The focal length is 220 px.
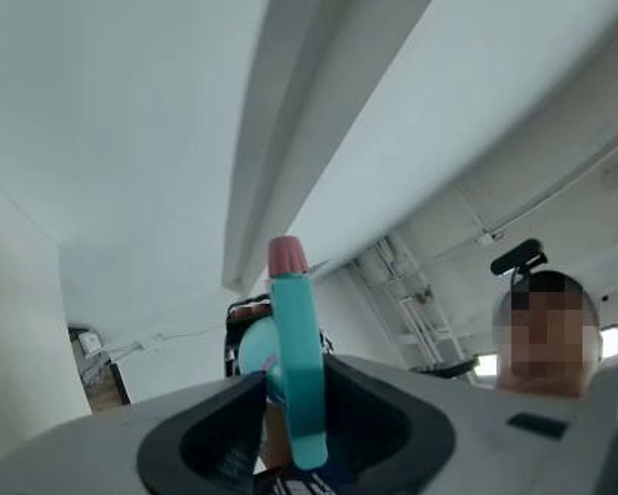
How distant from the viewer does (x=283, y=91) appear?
1.469 feet

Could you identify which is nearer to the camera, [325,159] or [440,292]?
[325,159]

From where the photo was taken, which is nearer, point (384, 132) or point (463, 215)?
point (384, 132)

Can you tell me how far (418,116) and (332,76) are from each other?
0.792 feet

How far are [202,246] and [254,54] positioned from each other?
0.794 metres

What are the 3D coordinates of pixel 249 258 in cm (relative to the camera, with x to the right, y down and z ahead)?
(-36.2, 6.9, 134.2)

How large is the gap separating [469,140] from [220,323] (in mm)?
2442

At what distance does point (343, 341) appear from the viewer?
2.654 meters

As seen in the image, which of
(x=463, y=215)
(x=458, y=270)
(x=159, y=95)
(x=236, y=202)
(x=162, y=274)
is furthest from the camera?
(x=458, y=270)

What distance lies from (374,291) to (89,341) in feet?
9.907

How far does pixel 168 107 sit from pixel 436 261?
2454 mm

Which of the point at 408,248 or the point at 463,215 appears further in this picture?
the point at 408,248

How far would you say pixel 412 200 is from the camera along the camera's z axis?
56.60 inches

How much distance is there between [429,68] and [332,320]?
2.691m

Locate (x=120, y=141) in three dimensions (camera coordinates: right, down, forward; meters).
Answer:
(-0.372, -0.215, 0.336)

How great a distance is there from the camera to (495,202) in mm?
1474

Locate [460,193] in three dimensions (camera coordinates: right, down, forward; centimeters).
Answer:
(116.9, -41.3, 155.6)

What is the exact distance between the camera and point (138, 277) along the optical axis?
86.3 cm

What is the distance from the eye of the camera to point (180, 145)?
435 millimetres

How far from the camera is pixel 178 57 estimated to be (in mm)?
268

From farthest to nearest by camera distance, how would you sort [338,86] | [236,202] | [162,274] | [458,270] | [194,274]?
[458,270] > [194,274] > [162,274] > [236,202] > [338,86]

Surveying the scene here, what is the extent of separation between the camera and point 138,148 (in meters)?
0.377

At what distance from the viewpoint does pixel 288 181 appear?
0.684 m
